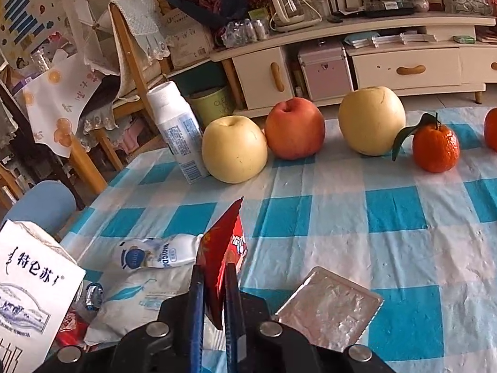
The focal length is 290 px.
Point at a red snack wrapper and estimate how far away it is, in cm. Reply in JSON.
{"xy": [223, 256], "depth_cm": 11.8}
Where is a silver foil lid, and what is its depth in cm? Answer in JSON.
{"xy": [331, 307], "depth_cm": 17.6}
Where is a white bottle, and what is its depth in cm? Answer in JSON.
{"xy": [179, 129], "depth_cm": 34.8}
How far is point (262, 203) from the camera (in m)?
0.308
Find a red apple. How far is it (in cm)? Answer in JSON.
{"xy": [296, 129], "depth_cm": 31.1}
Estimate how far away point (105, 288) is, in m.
0.294
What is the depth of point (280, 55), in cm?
116.4
